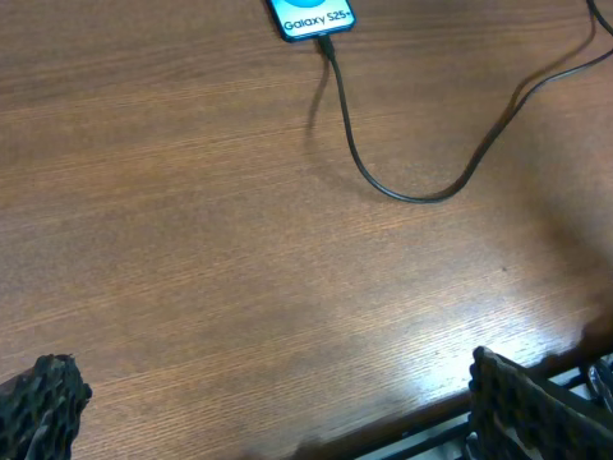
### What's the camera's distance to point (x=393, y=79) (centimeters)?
40.0 centimeters

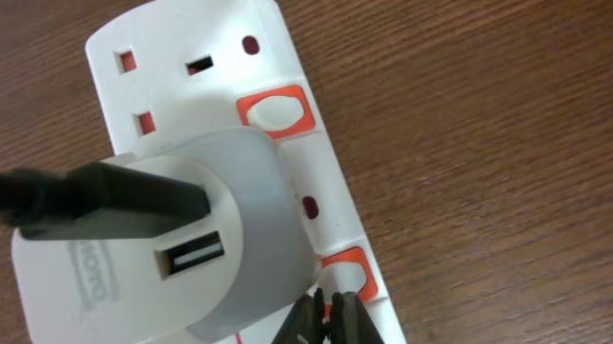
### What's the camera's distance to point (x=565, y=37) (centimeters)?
13.0 centimeters

